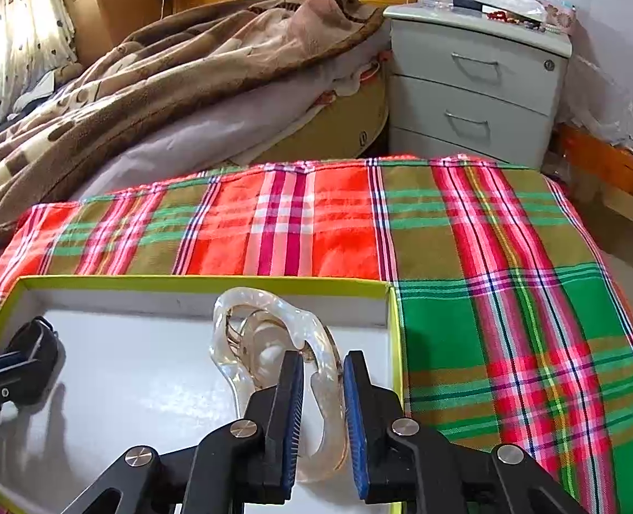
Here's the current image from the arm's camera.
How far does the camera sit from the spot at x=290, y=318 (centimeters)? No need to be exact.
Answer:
14 cm.
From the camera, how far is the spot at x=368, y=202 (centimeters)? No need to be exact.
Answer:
24 cm.
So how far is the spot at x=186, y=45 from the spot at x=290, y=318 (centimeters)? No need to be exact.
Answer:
98 cm.
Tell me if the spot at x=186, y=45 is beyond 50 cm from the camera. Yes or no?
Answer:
Yes.
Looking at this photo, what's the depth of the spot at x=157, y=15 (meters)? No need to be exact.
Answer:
1.36 m.
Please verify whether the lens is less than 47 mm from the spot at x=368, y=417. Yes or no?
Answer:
No.
